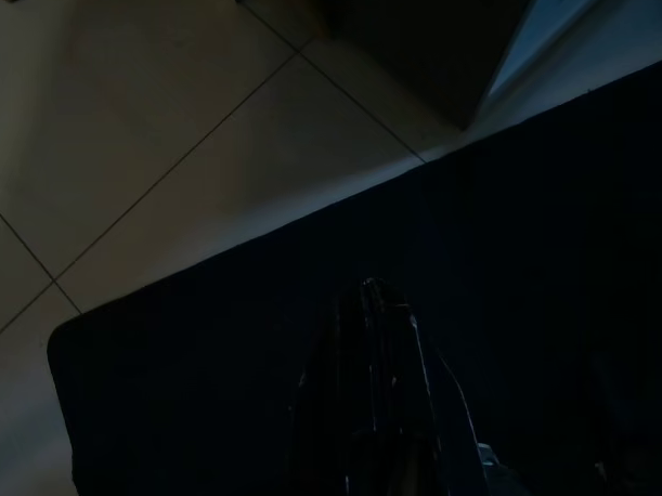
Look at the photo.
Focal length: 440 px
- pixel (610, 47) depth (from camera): 740 mm
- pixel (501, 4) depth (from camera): 440 mm
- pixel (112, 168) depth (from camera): 818 mm
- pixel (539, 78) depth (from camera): 737 mm
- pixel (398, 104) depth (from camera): 769 mm
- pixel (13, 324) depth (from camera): 786 mm
